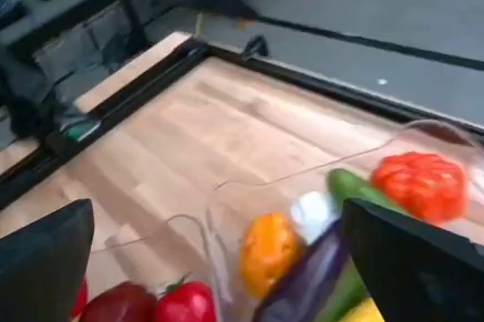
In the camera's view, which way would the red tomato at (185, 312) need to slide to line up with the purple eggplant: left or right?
right
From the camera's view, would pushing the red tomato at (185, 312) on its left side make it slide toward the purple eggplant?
yes
